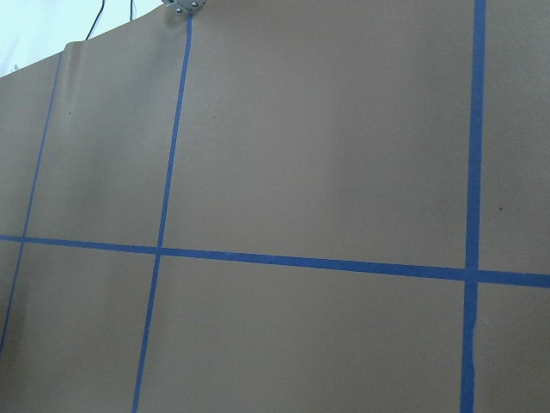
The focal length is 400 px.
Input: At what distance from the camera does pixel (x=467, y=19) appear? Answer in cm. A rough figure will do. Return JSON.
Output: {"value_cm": 38}
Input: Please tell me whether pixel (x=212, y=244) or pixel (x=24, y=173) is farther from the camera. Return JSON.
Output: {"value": "pixel (x=24, y=173)"}
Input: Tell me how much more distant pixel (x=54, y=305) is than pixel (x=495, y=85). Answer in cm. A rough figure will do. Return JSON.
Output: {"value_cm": 32}
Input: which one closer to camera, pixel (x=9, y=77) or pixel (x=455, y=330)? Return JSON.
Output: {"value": "pixel (x=455, y=330)"}
